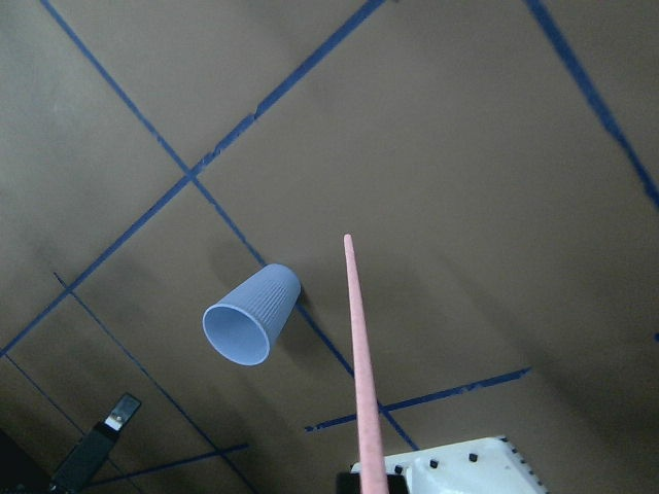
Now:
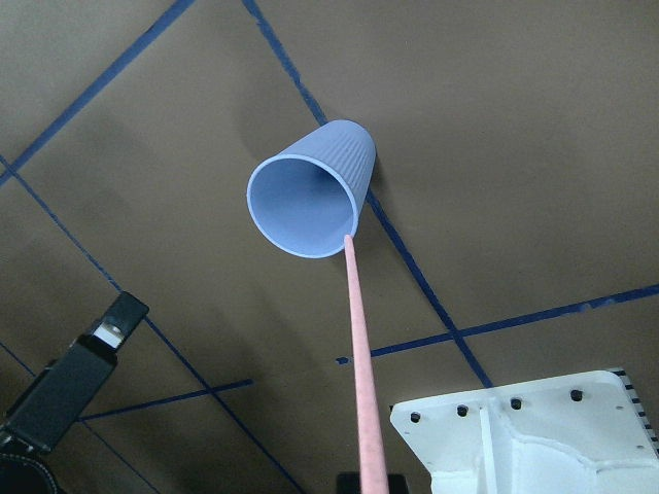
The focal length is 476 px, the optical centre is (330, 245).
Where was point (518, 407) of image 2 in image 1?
[435, 466]
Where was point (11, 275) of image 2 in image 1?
[70, 361]
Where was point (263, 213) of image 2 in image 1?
[217, 336]
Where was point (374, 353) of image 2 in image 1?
[330, 423]
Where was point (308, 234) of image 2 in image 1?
[250, 347]
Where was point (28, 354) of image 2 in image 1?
[84, 422]
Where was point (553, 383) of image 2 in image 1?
[457, 447]
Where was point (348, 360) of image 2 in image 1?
[313, 429]
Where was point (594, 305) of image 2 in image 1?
[469, 388]
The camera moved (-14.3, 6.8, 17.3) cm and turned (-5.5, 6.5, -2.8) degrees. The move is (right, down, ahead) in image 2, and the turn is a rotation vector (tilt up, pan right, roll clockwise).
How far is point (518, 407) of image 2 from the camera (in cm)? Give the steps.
Same point in image 1: (435, 466)
Lens distortion: small
Without the rotation = (435, 466) rotated by (5.5, -6.5, 2.8) degrees = (367, 413)
Parallax in x = 367 - 518 = -151 px
Pixels from centre = 367 - 330 = 37 px
Depth = (focal length * move right - pixels from centre * move ahead) / parallax = (476 * (-14.3) - 37 * 17.3) / (-151) = (-6806.8 - 640.1) / (-151) = -7446.9 / (-151) = 49.3 cm
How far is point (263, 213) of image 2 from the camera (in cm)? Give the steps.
Same point in image 1: (217, 336)
Lens distortion: small
Without the rotation = (217, 336) rotated by (5.5, -6.5, 2.8) degrees = (157, 285)
Parallax in x = 157 - 263 = -106 px
Pixels from centre = 157 - 330 = -173 px
Depth = (focal length * move right - pixels from centre * move ahead) / parallax = (476 * (-14.3) - (-173) * 17.3) / (-106) = (-6806.8 - (-2992.9)) / (-106) = -3813.9 / (-106) = 36.0 cm
